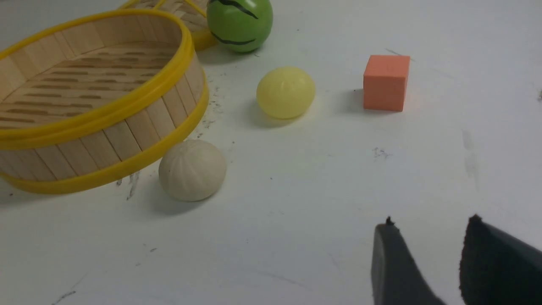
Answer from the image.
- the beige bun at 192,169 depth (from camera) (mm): 290
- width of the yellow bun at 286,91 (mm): 55
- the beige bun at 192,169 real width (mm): 53
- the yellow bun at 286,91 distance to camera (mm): 340
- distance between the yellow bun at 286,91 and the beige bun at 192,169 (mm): 110
